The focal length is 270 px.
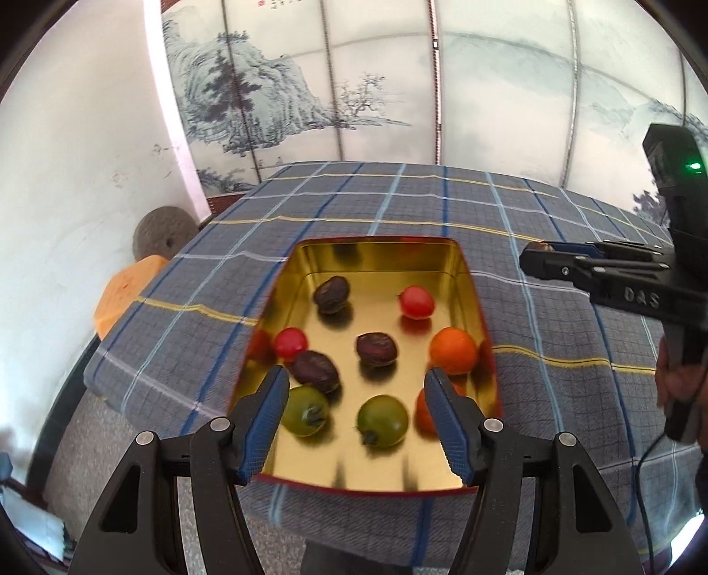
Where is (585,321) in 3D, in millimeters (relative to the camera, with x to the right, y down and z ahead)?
(261, 25, 225)

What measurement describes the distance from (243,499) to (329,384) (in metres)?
0.12

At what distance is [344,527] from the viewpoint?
136mm

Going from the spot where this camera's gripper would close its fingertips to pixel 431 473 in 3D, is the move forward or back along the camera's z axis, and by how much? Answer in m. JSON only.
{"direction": "forward", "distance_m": 0.028}

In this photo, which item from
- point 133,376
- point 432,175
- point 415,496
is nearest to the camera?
point 415,496

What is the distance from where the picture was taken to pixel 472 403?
84 mm

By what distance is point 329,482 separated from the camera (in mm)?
162

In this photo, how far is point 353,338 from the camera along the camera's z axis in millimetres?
253

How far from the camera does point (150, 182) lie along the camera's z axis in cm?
115.4

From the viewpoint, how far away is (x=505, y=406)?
18.0 cm

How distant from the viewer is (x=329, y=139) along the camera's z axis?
1.09 metres

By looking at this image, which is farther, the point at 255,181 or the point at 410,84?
the point at 255,181

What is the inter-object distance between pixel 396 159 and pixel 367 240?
859 mm

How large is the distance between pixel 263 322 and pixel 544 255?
0.718 ft

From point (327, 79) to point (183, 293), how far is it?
109.4 cm

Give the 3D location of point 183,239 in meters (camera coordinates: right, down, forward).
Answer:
(-1.054, -0.369, 1.408)

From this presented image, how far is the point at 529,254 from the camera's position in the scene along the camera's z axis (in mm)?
159

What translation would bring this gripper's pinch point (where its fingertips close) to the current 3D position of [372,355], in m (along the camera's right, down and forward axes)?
(0.014, 0.009, 0.079)

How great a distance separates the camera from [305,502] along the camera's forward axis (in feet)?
0.49

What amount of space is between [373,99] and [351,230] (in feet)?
2.67

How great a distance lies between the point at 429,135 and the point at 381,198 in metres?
0.58

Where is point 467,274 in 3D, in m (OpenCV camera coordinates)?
(0.102, -0.022, 0.232)

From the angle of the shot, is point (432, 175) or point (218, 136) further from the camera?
point (218, 136)

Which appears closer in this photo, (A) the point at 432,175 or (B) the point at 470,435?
(B) the point at 470,435

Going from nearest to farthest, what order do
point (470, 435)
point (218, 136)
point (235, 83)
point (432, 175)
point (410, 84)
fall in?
point (470, 435)
point (432, 175)
point (410, 84)
point (235, 83)
point (218, 136)

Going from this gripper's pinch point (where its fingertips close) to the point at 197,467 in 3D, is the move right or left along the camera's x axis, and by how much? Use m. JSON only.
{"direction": "left", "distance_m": 0.041}

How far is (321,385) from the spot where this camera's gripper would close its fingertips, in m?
0.07
